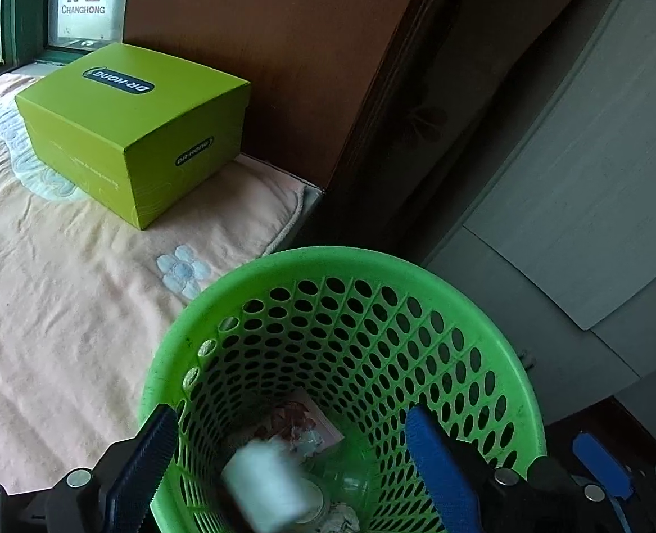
- Is the gap between the camera and the surface at (261, 486) smaller than 20cm? (Y/N)
- N
- I want to know how far the surface at (15, 343) is from the camera.
- About 16.2cm from the camera.
- For this image, determine the depth of the surface at (415, 516).
- I'd say 26.0cm.
